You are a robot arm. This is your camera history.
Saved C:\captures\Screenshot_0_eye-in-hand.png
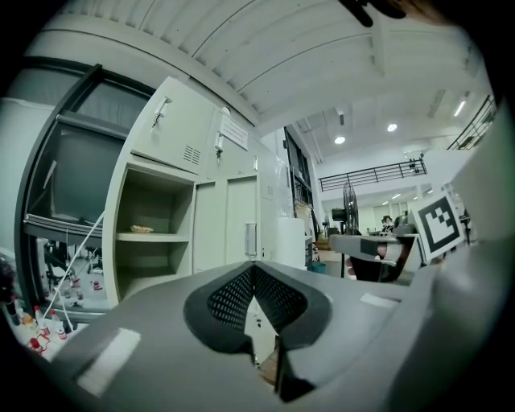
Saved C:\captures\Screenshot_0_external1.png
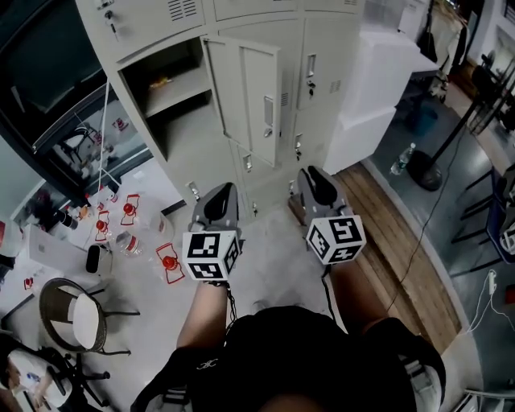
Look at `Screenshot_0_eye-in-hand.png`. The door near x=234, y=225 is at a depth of 36.1 centimeters.
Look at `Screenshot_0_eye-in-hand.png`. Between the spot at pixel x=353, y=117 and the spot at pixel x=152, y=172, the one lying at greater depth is the spot at pixel x=353, y=117.
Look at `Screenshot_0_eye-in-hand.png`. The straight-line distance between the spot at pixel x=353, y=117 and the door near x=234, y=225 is 606.3 centimeters.
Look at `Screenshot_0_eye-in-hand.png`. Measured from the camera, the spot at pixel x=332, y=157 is 554.3 centimeters away.
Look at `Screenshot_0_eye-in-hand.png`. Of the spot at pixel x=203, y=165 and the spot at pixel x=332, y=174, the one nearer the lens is the spot at pixel x=203, y=165.
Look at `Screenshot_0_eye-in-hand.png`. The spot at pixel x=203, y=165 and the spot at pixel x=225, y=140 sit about 21.2 centimeters from each other.
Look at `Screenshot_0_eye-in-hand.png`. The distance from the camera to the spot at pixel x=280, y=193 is 126.5 centimeters.
